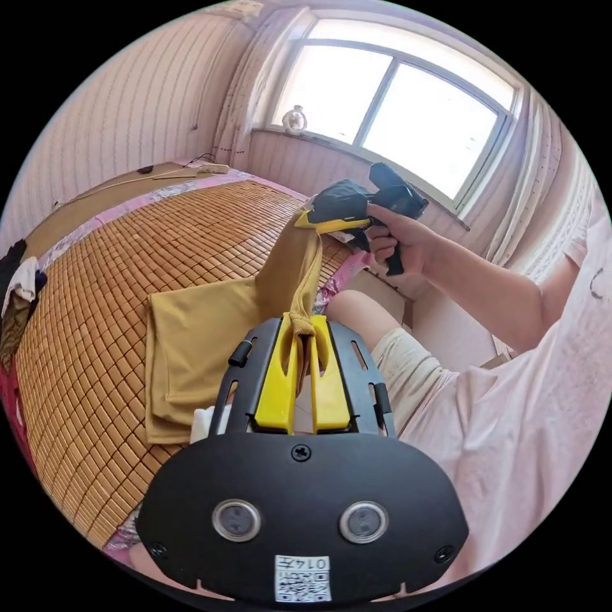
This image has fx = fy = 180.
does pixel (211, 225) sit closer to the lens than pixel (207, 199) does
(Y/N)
Y
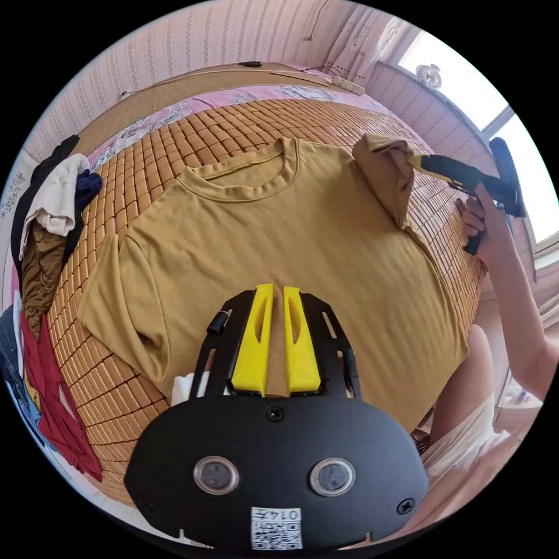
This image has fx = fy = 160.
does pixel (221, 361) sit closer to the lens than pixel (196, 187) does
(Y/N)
Y
